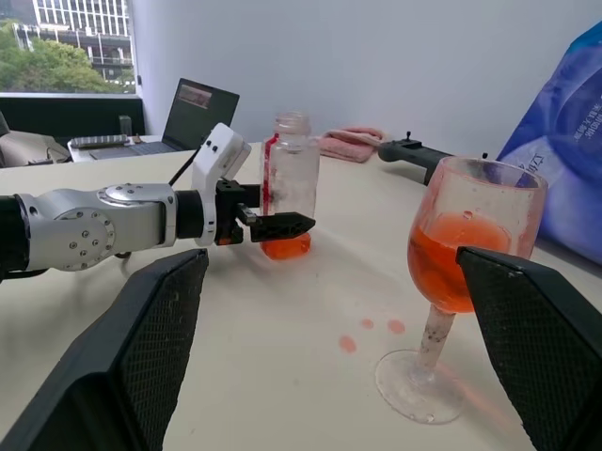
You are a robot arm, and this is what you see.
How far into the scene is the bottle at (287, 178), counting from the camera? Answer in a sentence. From the lens, the bottle at (287, 178) is about 15.5 inches away.
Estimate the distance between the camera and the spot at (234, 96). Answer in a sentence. Seen from the camera, the spot at (234, 96) lies at a depth of 41.2 inches.
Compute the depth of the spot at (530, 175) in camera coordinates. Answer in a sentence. The estimated depth of the spot at (530, 175) from the camera is 8.7 inches.
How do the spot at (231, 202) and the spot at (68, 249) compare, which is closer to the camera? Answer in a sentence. Of the spot at (231, 202) and the spot at (68, 249), the lower depth value goes to the spot at (68, 249).
